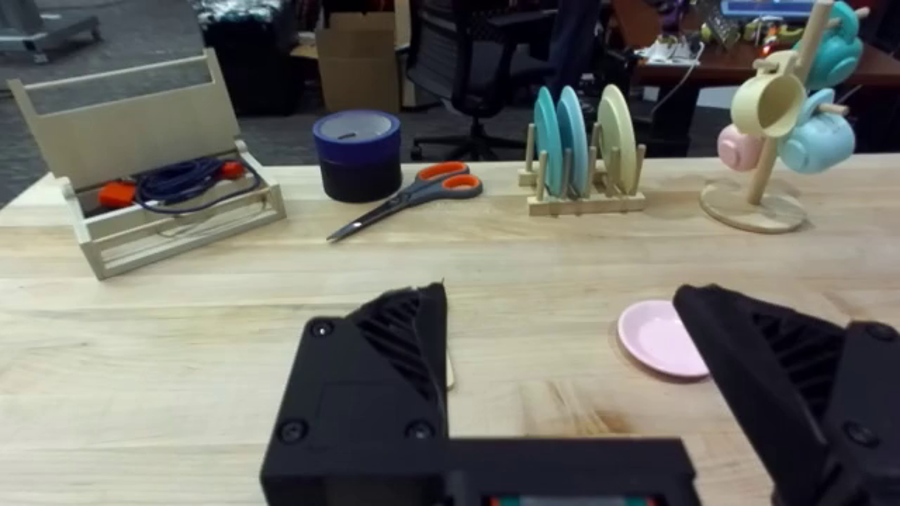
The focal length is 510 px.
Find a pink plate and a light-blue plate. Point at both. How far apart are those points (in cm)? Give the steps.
Pink plate: at (654, 338), depth ≈ 39.7 cm
Light-blue plate: at (544, 111), depth ≈ 50.3 cm
Difference across the image ≈ 21.6 cm
Depth difference = 50.3 - 39.7 = 10.6 cm
Straight-line distance = sqrt(difference across the image^2 + depth difference^2) = sqrt(21.6^2 + 10.6^2) = 24.1 cm
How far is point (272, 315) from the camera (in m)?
0.430
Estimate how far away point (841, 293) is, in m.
0.446
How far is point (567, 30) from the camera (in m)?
1.880
